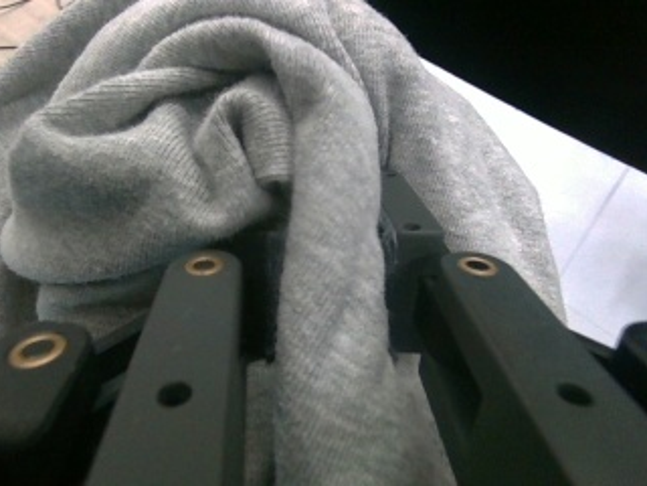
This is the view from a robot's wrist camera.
1. Figure out whether the point at (577,314) or the point at (577,401) is nearer the camera.
The point at (577,401).
2. Figure out whether the point at (219,142) or the point at (77,359) is nearer the camera.
The point at (77,359).
3. Figure out whether the point at (215,318) or the point at (623,189) is nearer the camera.
The point at (215,318).
4. distance from camera to the point at (338,165)? Use centimetres.
About 8.4 cm.
5. Measure the point at (577,314) to the point at (77,359), straight line. Use centimetres.
About 43.8 cm.
6. What is the distance between the point at (577,401) and the point at (215,318), measured point to point? Use centimetres.
About 5.0 cm.
